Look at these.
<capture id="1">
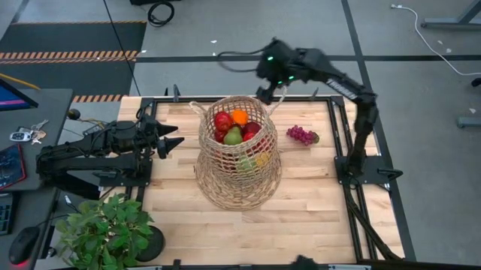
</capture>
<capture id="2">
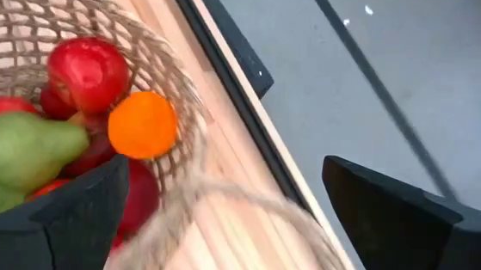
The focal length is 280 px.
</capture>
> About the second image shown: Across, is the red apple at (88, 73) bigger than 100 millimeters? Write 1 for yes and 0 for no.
0
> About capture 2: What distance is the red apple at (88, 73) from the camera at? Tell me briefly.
About 273 millimeters from the camera.
